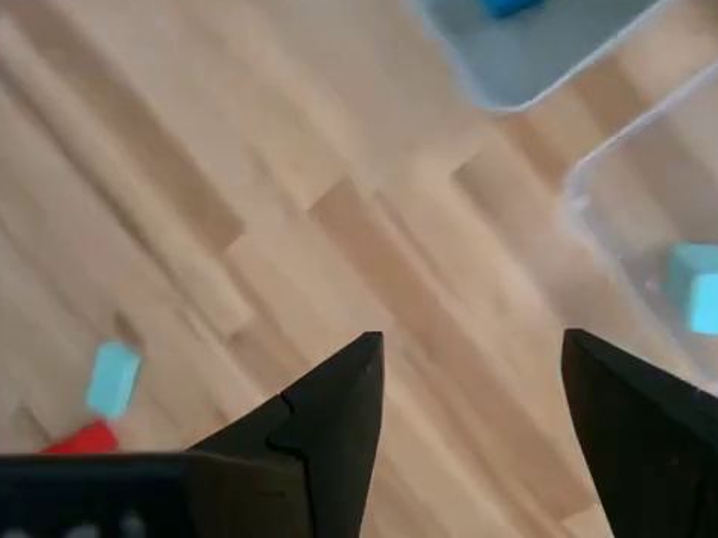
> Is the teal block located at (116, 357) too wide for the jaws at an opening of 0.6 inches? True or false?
True
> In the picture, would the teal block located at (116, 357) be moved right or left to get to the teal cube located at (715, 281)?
Right
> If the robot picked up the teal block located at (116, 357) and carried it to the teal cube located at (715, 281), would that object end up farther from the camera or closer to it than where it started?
Closer
